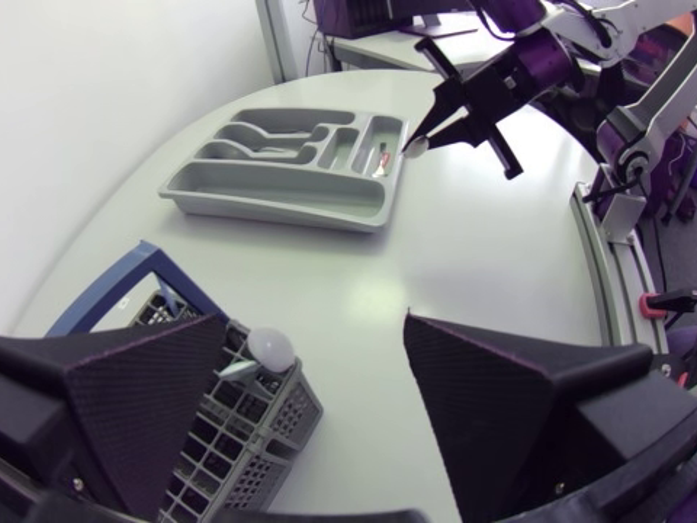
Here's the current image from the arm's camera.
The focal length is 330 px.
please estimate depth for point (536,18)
197 millimeters.
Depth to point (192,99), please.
793 millimeters.
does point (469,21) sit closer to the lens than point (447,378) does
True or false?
False.
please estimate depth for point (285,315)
360 millimeters.
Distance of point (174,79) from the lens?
703 millimeters.
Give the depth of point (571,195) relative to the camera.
416 millimeters.
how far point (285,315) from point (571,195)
447 millimeters.
